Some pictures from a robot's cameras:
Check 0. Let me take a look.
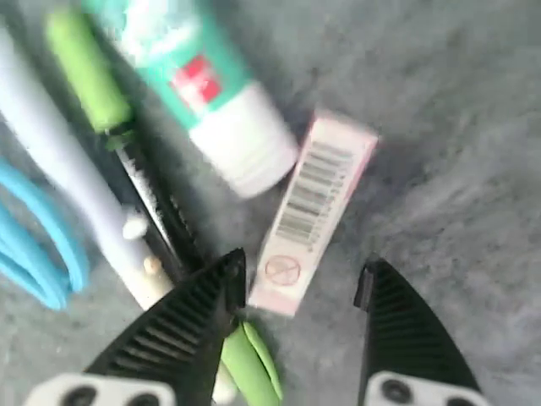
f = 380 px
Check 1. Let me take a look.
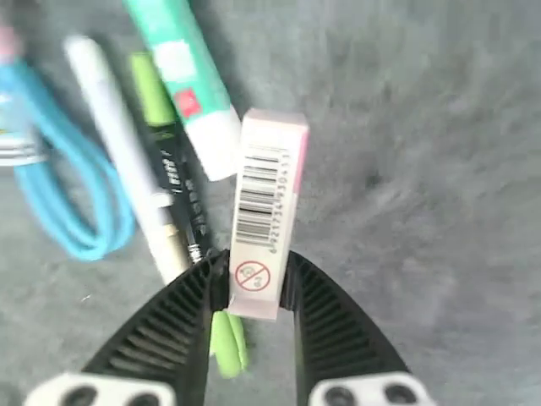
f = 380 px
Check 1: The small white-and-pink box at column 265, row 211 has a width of 0.7 in.
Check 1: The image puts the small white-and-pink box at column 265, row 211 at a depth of 4.2 in.
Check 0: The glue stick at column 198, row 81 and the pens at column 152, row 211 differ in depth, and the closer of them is the glue stick.
